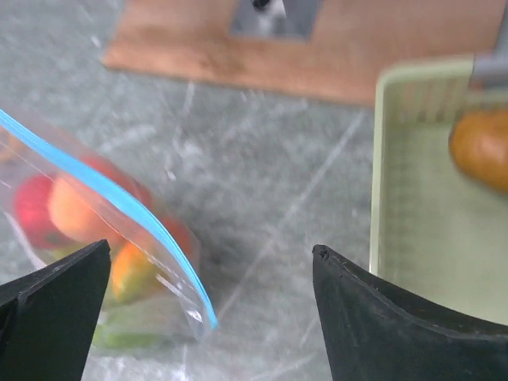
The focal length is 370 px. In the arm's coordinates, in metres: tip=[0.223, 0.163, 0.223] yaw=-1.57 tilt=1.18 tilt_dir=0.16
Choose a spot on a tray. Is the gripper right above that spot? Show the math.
Tray: pixel (377, 171)
Going straight down, the gripper lands at: (304, 285)
Offset right in the image ~ 0.070 m
Offset up in the image ~ 0.074 m
Image right, in the arm's axes = (cos(yaw), sin(yaw)) = (cos(-1.57), sin(-1.57)) = (0.001, -1.000)
Image up, in the arm's axes = (-sin(yaw), cos(yaw)) = (1.000, 0.001)
Move = offset right * image right + offset up * image up = 0.070 * (0.001, -1.000) + 0.074 * (1.000, 0.001) = (0.074, -0.070) m
New position = tip + move = (0.223, 0.163) + (0.074, -0.070) = (0.297, 0.093) m
Distance to move = sqrt(0.074**2 + (-0.070)**2) = 0.102 m
Lined up (within 0.02 m)? 0.102 >= 0.02, so no
